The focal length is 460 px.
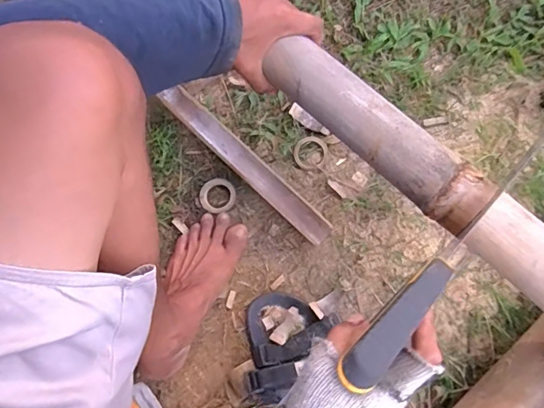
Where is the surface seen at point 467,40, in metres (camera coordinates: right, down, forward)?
(0.319, -0.267, 0.756)

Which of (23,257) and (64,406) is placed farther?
(64,406)

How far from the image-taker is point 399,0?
2.576ft

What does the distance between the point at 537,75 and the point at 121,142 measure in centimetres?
65.8

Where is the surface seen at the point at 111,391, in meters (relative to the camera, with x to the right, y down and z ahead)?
(-0.143, 0.168, 0.413)

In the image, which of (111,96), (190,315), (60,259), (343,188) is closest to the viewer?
(111,96)

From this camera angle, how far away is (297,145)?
727 mm

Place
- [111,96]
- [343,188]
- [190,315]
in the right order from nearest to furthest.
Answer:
[111,96]
[190,315]
[343,188]

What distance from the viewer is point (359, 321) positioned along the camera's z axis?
1.214ft

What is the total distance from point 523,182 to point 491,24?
0.279 metres

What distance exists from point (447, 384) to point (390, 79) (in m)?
0.464

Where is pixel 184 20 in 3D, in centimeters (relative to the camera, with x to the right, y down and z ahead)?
(-8.6, -18.1, 45.5)

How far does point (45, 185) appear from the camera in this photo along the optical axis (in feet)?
1.035

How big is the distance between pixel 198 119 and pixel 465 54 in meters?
0.443

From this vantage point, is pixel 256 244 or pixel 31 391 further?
pixel 256 244

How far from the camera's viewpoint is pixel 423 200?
47.2cm

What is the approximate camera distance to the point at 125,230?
0.403 m

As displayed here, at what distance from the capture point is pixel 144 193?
0.409m

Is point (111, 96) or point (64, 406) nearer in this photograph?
point (111, 96)

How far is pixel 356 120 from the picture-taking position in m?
0.487

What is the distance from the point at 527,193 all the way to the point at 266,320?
1.370 feet

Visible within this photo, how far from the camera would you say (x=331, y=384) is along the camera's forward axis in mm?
327

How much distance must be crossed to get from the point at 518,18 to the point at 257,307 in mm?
623
